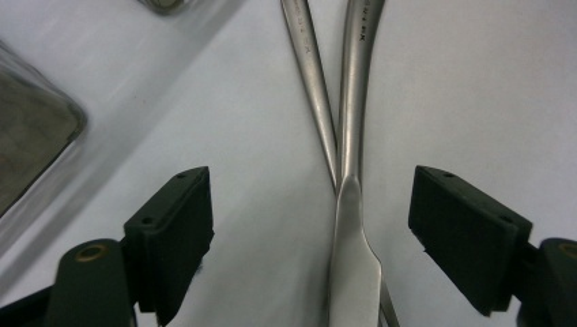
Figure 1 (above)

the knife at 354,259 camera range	0.124 meters.
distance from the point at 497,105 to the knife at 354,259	0.106 meters.
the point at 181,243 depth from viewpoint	0.074 meters.
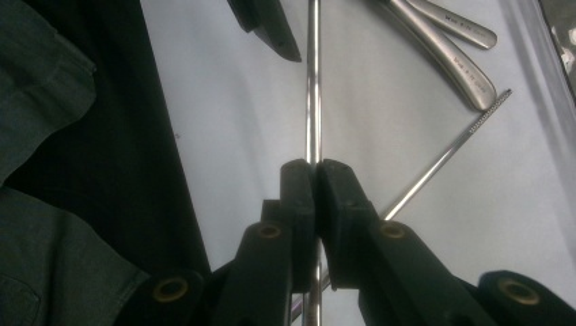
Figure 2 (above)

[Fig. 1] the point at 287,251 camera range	0.136 meters.
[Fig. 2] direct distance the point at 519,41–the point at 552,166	0.085 meters.
